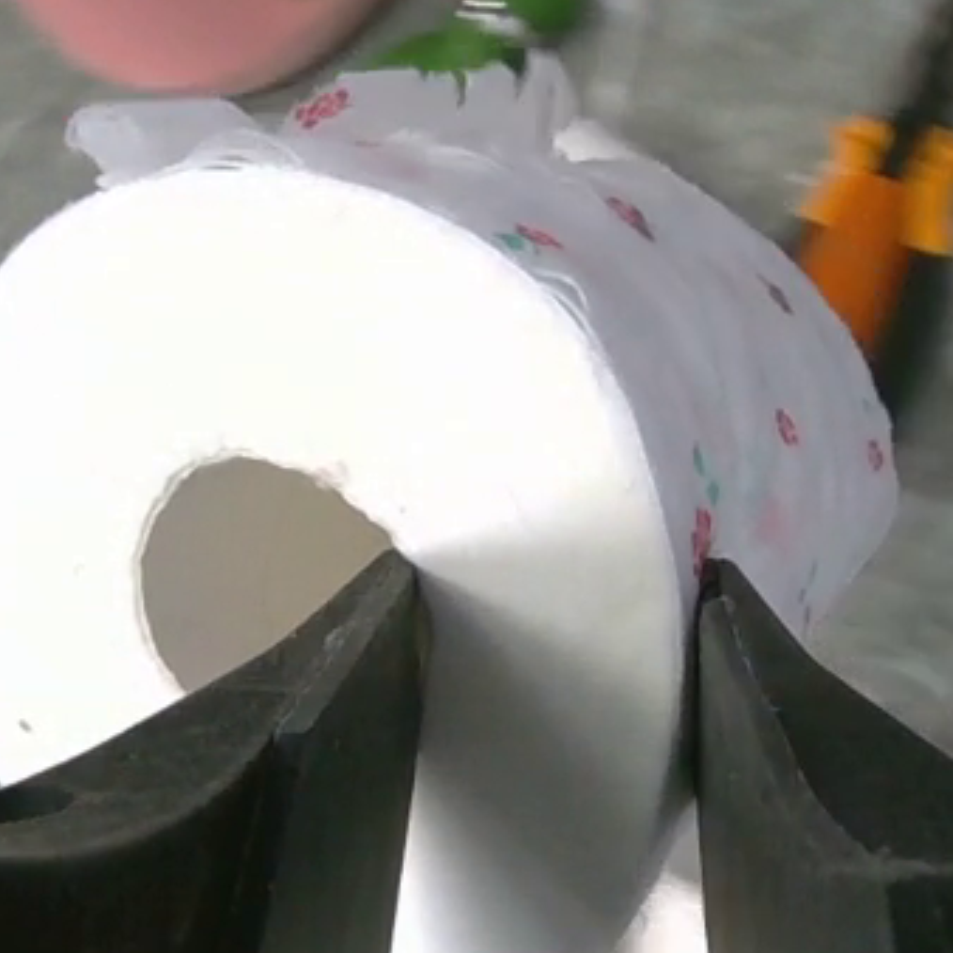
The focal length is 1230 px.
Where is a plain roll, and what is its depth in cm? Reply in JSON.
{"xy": [418, 339], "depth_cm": 13.3}
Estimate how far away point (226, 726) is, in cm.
9.0
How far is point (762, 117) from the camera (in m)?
0.393
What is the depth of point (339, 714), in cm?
9.6
